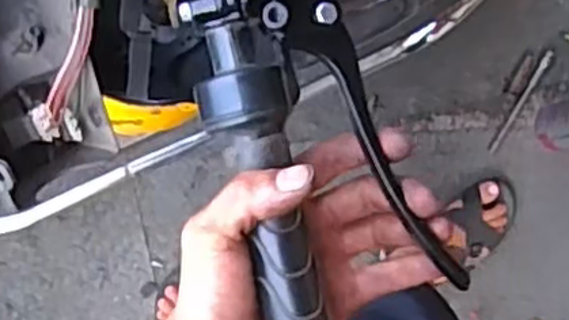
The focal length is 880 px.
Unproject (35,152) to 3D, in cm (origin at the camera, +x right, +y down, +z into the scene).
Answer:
(-16.1, -0.5, 57.2)

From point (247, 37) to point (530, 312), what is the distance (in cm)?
116.3

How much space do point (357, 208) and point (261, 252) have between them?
7.4 centimetres

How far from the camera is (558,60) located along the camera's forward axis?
4.947 ft

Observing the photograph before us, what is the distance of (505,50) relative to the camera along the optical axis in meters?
1.496

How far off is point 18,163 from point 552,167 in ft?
3.641

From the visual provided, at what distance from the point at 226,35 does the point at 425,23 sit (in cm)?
49.7

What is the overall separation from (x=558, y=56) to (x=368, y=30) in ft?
2.333

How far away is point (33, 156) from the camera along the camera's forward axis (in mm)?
572

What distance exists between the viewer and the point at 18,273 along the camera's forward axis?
1430 millimetres

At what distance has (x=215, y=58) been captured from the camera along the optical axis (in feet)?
1.444

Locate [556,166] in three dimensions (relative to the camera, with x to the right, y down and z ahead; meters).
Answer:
(0.461, 0.010, 1.487)

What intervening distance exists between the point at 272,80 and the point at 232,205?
6.8 centimetres

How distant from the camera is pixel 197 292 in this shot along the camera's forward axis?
0.426 meters

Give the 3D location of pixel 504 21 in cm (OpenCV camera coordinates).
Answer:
(37.3, -23.6, 149.5)

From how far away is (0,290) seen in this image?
1428 mm

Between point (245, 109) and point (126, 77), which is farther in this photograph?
point (126, 77)

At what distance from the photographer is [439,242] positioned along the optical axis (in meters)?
0.459

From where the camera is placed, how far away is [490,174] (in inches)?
58.45
